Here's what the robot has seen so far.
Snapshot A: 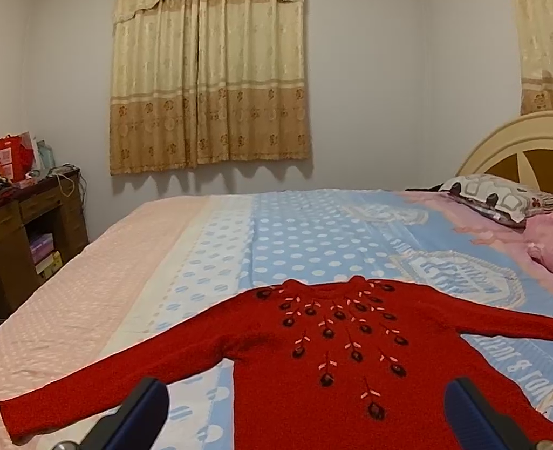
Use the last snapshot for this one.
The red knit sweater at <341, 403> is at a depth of 34 centimeters.
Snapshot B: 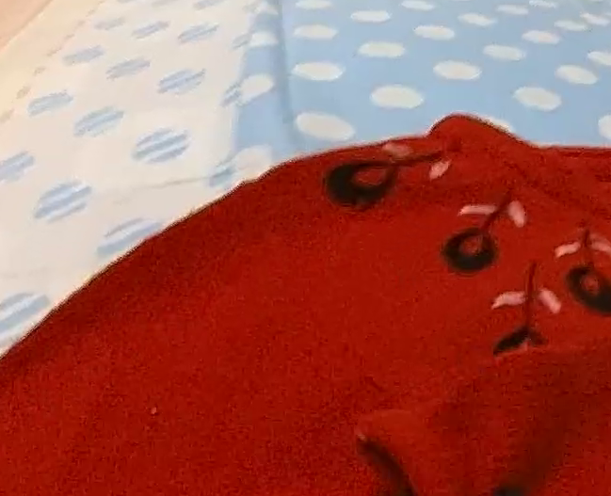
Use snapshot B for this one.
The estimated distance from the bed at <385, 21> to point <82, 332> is 34 centimeters.
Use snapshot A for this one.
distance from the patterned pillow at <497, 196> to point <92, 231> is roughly 276 centimeters
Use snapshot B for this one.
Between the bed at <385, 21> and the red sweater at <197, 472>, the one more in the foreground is the red sweater.
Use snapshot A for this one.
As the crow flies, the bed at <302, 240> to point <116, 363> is 63 centimeters.
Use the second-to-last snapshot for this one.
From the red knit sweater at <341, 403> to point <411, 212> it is 103 centimeters.
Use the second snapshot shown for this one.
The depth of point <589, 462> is 13 centimeters.
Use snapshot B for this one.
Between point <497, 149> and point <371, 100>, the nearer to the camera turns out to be point <497, 149>.
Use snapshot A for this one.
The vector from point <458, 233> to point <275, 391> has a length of 88 centimeters.
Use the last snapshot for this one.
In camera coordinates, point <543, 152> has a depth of 26 centimeters.
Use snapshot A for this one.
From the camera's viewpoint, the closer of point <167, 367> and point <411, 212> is point <167, 367>.
